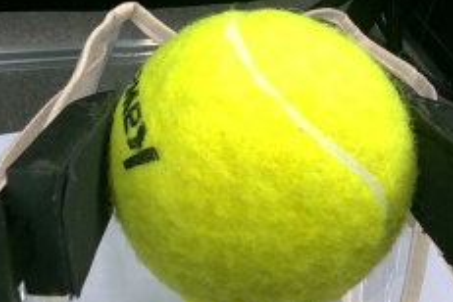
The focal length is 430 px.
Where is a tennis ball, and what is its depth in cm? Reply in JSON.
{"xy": [263, 150], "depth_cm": 6.9}
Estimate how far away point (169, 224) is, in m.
0.076
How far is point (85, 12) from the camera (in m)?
1.381
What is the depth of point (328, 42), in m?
0.082
